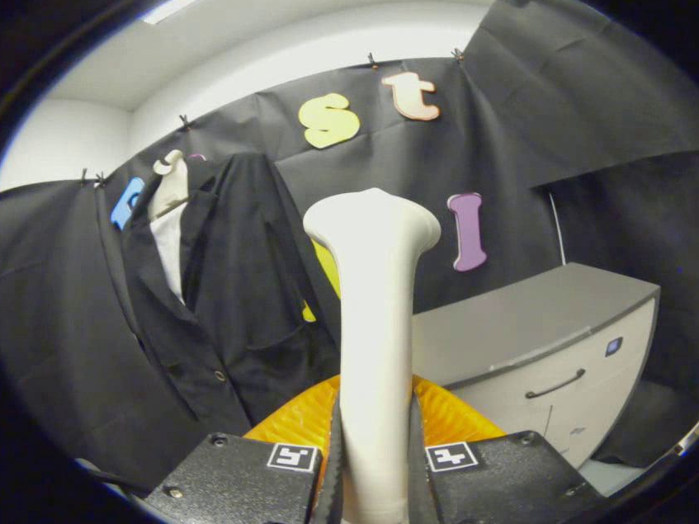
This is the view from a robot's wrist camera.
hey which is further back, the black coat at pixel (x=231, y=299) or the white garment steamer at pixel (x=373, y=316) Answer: black coat
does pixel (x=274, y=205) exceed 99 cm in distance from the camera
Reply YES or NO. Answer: NO
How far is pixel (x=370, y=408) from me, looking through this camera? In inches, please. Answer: 3.8
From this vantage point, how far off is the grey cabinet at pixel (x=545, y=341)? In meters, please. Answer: 0.292
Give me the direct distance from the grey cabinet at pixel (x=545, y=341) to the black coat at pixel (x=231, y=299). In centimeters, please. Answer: 48.9
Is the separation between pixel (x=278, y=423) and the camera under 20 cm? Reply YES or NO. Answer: YES
